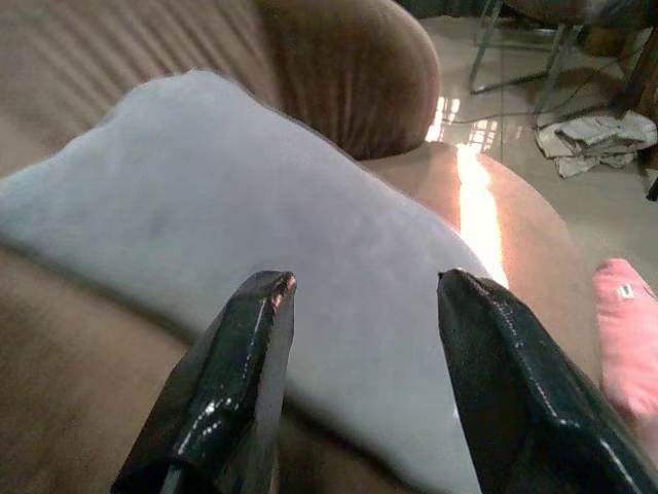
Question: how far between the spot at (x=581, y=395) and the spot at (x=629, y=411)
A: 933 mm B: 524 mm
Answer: B

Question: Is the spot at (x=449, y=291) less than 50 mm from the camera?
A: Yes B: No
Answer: B

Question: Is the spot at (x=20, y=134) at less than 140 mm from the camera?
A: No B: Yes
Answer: A

